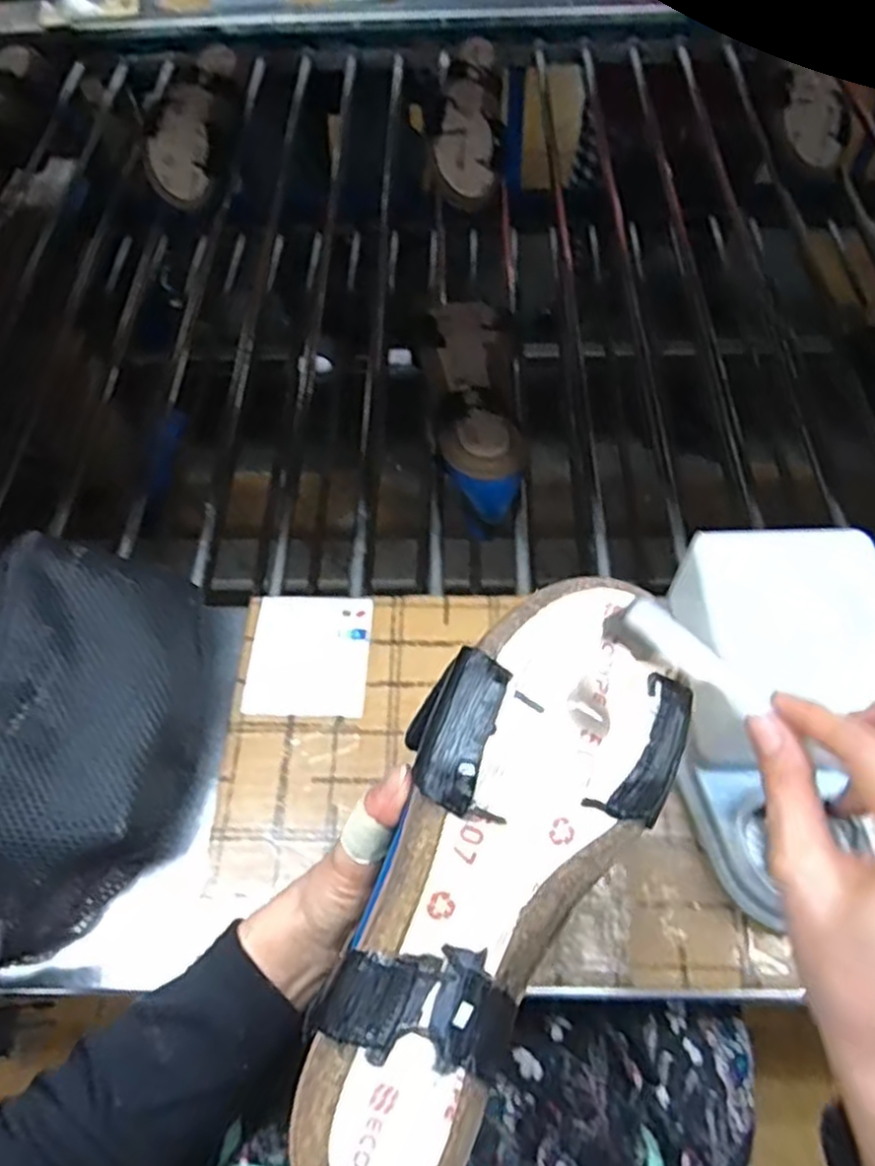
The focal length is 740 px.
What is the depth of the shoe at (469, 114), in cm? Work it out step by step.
Edges: (472, 37), (461, 209)
Actual size across the view ≈ 20.3 cm
Apparent size = √((472 − 461)² + (209 − 37)²) = 172 px
Depth = focal length × actual size / apparent size = 740 × 20.3 / 172 = 87.3 cm
